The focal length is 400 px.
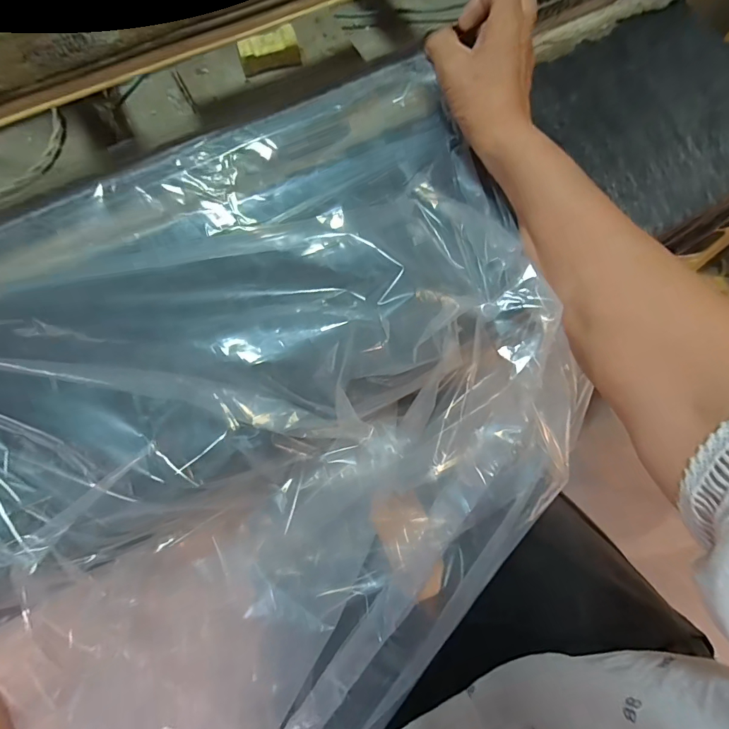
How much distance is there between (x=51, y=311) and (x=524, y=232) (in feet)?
1.129

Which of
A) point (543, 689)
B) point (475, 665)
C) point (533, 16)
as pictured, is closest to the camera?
point (543, 689)

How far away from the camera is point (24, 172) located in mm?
323

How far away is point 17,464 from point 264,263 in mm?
207

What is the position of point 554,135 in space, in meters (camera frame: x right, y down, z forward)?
(0.168, -0.202, 0.356)

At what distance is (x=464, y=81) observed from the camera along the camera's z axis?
29.9 centimetres

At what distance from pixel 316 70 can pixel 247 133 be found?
0.084 metres

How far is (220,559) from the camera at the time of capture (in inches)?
11.85

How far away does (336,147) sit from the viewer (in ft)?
1.066

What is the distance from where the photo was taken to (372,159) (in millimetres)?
329

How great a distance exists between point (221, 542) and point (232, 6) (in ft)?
1.176

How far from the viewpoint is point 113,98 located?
0.287 metres

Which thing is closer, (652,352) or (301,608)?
(652,352)

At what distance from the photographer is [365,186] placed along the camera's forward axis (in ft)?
1.082

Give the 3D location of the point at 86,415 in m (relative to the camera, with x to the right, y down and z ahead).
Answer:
(-0.180, 0.033, 0.261)

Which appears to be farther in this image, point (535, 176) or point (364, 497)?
point (364, 497)

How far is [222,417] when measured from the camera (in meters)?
0.277

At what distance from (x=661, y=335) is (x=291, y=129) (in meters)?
0.300

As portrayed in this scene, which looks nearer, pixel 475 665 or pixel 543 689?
pixel 543 689

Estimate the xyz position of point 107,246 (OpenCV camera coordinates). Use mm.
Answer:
(-188, -86, 296)

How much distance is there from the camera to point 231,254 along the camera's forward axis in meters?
0.302

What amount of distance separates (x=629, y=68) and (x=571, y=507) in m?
0.431

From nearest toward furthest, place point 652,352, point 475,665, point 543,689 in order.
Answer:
point 652,352, point 543,689, point 475,665
